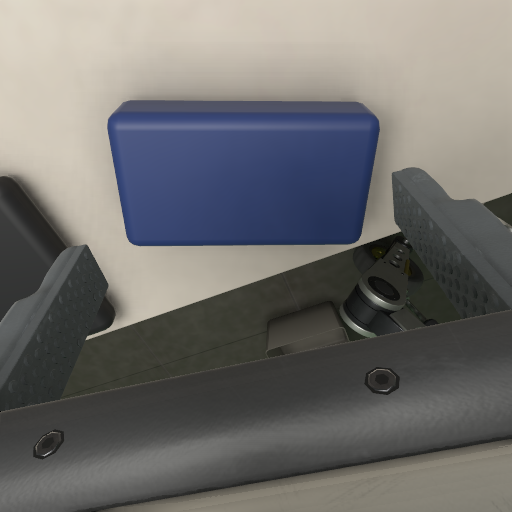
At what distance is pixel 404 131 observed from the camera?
1.050ft

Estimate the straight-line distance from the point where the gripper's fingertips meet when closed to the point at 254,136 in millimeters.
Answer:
134

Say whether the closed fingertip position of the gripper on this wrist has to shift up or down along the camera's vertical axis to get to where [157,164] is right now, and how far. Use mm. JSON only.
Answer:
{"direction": "up", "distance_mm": 52}

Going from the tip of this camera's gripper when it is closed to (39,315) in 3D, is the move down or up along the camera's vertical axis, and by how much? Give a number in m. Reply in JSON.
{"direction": "down", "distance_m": 0.026}

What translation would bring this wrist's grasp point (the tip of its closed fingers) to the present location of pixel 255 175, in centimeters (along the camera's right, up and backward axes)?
(0.5, 4.6, -12.9)

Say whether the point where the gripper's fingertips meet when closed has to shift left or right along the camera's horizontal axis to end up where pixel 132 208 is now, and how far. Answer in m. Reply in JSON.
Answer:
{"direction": "left", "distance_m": 0.081}

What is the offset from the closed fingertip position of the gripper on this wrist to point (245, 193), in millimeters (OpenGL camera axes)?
(-2, 35, -136)

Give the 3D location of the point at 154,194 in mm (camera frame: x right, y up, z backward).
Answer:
(-70, 43, -286)

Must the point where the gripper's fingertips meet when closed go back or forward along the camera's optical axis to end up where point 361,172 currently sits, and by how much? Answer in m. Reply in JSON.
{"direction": "forward", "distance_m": 0.131}

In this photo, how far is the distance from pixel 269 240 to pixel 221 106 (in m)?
0.100

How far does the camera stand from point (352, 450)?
0.167ft

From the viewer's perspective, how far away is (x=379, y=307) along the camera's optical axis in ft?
2.585

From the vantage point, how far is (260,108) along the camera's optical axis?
0.276 m

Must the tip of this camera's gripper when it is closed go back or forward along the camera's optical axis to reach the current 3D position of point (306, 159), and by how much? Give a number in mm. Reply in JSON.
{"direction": "forward", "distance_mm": 125}

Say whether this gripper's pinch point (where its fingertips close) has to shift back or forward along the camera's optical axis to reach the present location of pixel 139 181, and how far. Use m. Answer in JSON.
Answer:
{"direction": "forward", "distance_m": 0.129}

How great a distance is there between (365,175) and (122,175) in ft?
0.543

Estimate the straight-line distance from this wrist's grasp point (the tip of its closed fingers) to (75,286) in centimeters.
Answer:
5.9

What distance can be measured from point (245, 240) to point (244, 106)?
0.094 meters

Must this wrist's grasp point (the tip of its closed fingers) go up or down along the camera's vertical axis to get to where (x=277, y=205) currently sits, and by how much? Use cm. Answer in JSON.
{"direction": "up", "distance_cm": 2.7}

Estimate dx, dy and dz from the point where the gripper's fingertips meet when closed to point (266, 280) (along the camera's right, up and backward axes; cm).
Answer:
(3.9, -8.8, -118.5)
